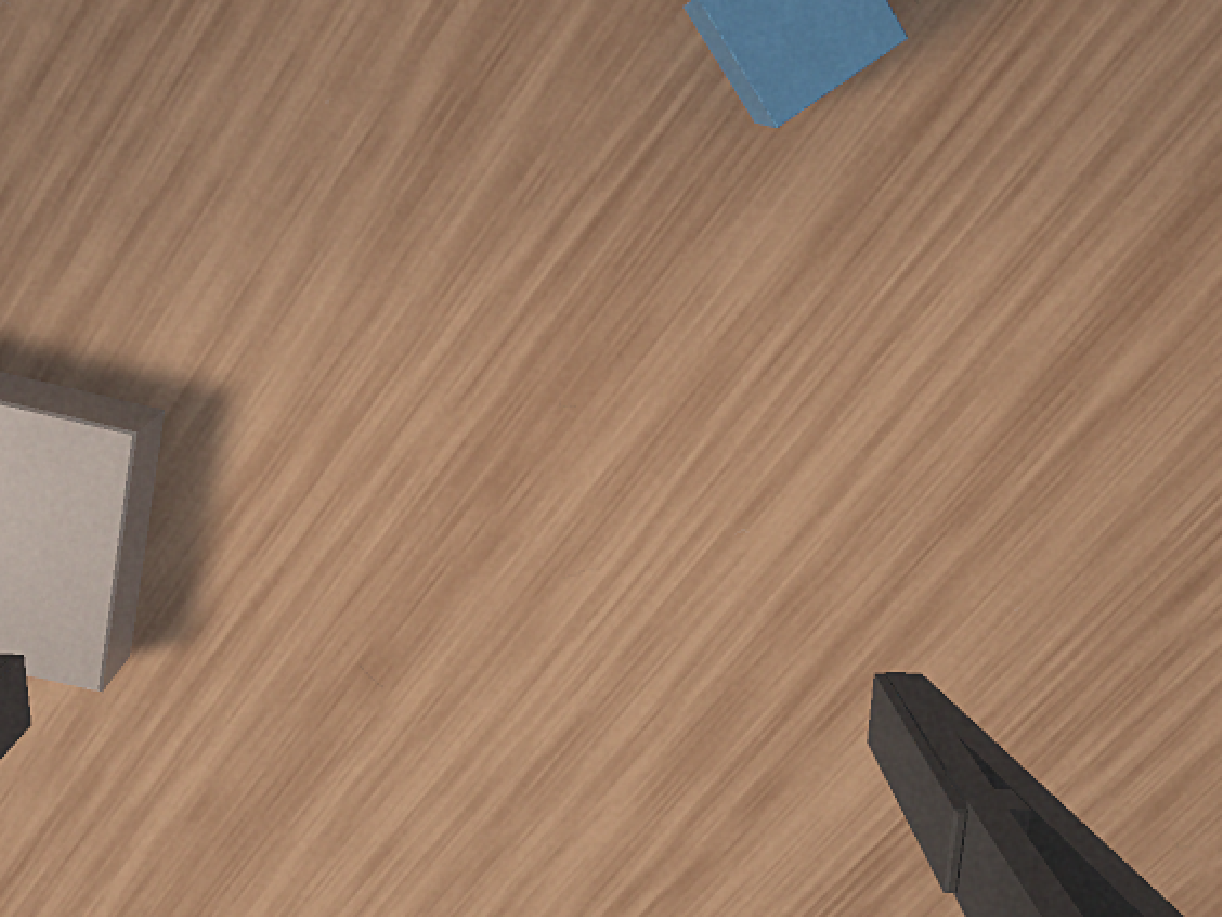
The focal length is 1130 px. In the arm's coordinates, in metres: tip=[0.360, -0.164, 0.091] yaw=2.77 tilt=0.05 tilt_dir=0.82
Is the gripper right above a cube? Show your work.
Cube: at (796, 20)
Spot straight below the gripper: (523, 343)
Offset right in the picture ≈ 0.056 m
Offset up in the picture ≈ 0.074 m
Picture right, in the arm's axes = (cos(yaw), sin(yaw)) = (cos(2.77), sin(2.77)) = (-0.932, 0.363)
Picture up, in the arm's axes = (-sin(yaw), cos(yaw)) = (-0.363, -0.932)
Move = offset right × picture right + offset up × picture up = 0.056 × (-0.932, 0.363) + 0.074 × (-0.363, -0.932) = (-0.079, -0.049) m
Goal = tip + move = (0.360, -0.164) + (-0.079, -0.049) = (0.281, -0.213) m
Distance to move = √((-0.079)² + (-0.049)²) = 0.093 m
Lined up (within 0.02 m)? 0.093 ≥ 0.02, so no
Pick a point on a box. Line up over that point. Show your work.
Box: at (1, 514)
Spot straight below the gripper: (523, 343)
Offset right in the picture ≈ -0.126 m
Offset up in the picture ≈ -0.041 m
Picture right, in the arm's axes = (cos(yaw), sin(yaw)) = (cos(2.77), sin(2.77)) = (-0.932, 0.363)
Picture up, in the arm's axes = (-sin(yaw), cos(yaw)) = (-0.363, -0.932)
Move = offset right × picture right + offset up × picture up = -0.126 × (-0.932, 0.363) + (-0.041) × (-0.363, -0.932) = (0.132, -0.008) m
Goal = tip + move = (0.360, -0.164) + (0.132, -0.008) = (0.492, -0.172) m
Distance to move = √(0.132² + (-0.008)²) = 0.132 m
Already lined up (within 0.02 m)? 0.132 ≥ 0.02, so no
